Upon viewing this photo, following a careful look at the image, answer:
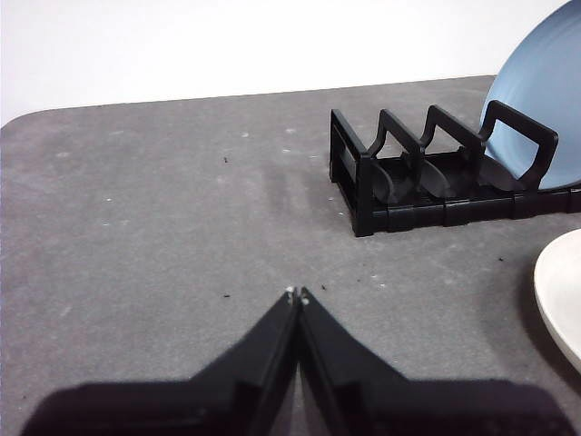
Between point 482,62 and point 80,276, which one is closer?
point 80,276

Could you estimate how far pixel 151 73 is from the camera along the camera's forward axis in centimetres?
70.9

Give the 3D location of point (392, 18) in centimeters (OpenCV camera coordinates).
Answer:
(16.6, -34.9, 72.2)

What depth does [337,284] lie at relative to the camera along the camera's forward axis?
0.316 meters

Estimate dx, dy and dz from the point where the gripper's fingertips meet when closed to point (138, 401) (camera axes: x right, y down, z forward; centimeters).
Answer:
(-2.1, -0.3, -7.9)

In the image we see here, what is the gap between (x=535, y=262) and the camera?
332 millimetres

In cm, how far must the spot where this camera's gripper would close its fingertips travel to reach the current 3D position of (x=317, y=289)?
18.2

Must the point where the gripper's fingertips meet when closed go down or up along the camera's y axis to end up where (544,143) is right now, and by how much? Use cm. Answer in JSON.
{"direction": "up", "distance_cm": 9.2}

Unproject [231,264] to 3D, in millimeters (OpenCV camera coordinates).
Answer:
(-55, 38, 339)

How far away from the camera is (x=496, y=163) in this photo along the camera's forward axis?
0.420 metres

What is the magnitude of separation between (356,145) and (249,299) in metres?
0.151

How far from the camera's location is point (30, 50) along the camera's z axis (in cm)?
66.3

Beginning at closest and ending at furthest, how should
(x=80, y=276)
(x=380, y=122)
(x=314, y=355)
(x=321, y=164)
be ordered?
(x=314, y=355) < (x=80, y=276) < (x=380, y=122) < (x=321, y=164)

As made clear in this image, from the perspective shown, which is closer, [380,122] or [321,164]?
[380,122]

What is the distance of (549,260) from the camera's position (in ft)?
0.956

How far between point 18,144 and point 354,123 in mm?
472

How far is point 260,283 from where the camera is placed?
319 mm

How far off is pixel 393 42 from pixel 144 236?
586mm

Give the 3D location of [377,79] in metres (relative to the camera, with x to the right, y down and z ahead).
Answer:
(0.150, -0.262, 0.776)

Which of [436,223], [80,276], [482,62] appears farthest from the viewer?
[482,62]

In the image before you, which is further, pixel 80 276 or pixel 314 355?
pixel 80 276

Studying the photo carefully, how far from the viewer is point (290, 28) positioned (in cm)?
70.7

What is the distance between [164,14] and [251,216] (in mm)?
457

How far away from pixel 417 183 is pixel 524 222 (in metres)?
0.108

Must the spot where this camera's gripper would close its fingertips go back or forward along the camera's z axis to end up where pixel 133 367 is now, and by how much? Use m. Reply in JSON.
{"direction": "forward", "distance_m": 0.125}

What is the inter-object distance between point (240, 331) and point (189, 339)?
0.110 ft

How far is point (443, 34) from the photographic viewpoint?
0.749m
